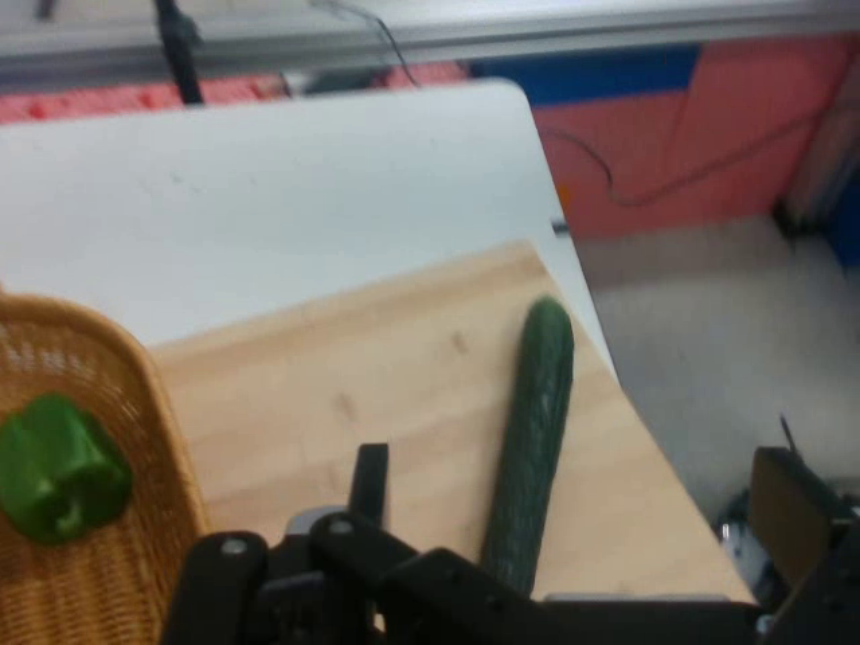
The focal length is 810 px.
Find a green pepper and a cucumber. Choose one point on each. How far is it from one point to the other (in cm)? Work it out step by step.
Green pepper: at (58, 470), depth ≈ 47.3 cm
Cucumber: at (534, 430), depth ≈ 51.8 cm
Gap across the image ≈ 28.1 cm
Depth gap = 51.8 − 47.3 = 4.5 cm
Straight-line distance = √(gap across the image² + depth gap²) = √(28.1² + 4.5²) = 28.5 cm
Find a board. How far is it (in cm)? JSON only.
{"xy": [391, 390], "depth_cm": 57.8}
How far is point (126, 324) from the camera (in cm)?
62.3
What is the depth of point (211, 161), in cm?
72.5
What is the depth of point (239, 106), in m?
0.77
